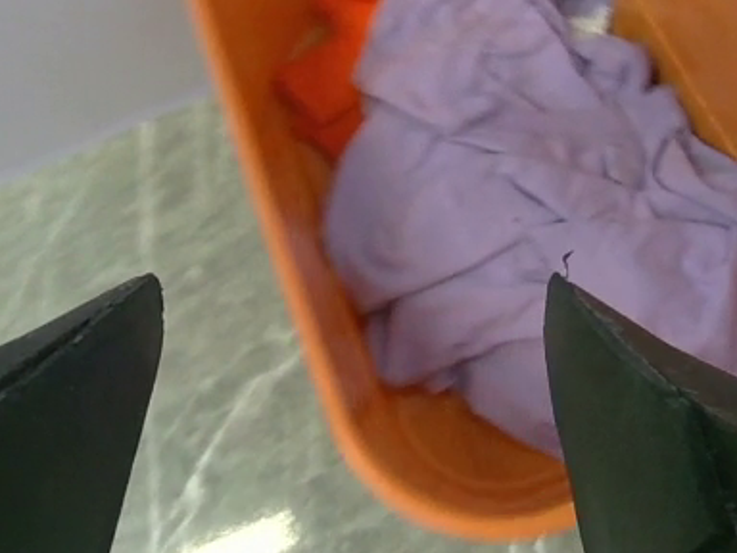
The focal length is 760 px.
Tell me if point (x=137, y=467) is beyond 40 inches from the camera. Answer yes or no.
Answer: no
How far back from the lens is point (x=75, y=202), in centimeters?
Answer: 56.3 centimeters
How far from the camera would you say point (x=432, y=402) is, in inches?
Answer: 18.0 inches
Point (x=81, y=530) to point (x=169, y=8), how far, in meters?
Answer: 0.436 meters
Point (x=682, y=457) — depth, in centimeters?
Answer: 8.2 centimeters
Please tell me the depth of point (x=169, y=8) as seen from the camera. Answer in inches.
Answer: 19.1 inches
